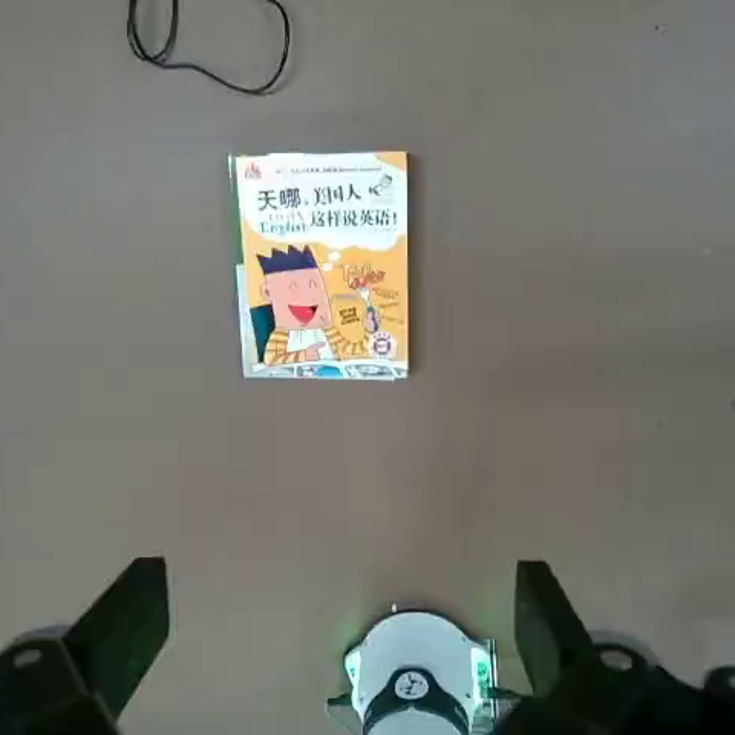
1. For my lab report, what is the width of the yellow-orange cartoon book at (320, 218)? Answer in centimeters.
I'd say 18 cm.
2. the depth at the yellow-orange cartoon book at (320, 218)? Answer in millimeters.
614 mm.
